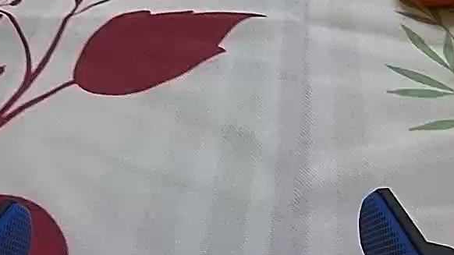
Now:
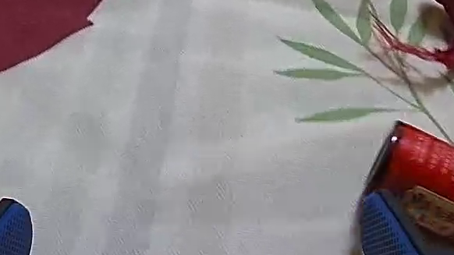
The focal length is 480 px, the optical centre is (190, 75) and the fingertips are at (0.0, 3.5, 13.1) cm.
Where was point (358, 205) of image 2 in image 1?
out of view
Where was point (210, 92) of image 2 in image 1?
[338, 108]
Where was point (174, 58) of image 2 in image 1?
[303, 80]
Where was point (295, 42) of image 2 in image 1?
[400, 68]
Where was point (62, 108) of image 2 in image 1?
[212, 123]
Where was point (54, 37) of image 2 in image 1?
[191, 61]
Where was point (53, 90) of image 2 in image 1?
[200, 107]
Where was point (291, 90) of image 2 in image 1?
[402, 106]
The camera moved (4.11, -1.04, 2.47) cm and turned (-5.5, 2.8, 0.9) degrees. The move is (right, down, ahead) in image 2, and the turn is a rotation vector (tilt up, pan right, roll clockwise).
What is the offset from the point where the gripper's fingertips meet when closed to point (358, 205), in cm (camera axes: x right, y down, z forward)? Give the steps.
Same point in image 1: out of view, so can't triangulate
Depth by eye ≈ 12.4 cm
Right of the camera ≈ 4.7 cm
Down from the camera ≈ 3.6 cm
From the fingertips = (right, down, depth) − fingertips = (4.7, 3.6, 12.4) − (0.0, 3.5, 13.1) = (4.7, 0.1, -0.7) cm
Would the fingertips close on that exact spot? maybe
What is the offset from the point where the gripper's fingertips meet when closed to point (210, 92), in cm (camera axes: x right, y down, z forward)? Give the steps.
Same point in image 1: (338, 108)
Lens distortion: small
With the camera's turn undone = (338, 108) rotated by (5.5, -2.8, -0.9) degrees = (313, 60)
Disparity in x = 313 − 210 = 103 px
Pixels from centre = 313 − 190 = 123 px
Depth = (focal length × move right − pixels from centre × move ahead) ÷ disparity = (480 × 4.11 − 123 × 2.47) ÷ 103 = (1972.8 − 303.81) ÷ 103 = 1668.99 ÷ 103 = 16.2 cm
Right of the camera = (x − centre x) × depth ÷ focal length = (210 − 190) × 16.2 ÷ 480 = 0.7 cm
Down from the camera = (y − centre y) × depth ÷ focal length = (92 − 75) × 16.2 ÷ 480 = 0.6 cm
From the fingertips = (right, down, depth) − fingertips = (0.7, 0.6, 16.2) − (0.0, 3.5, 13.1) = (0.7, -2.9, 3.1) cm
Would the fingertips close on that exact spot? no
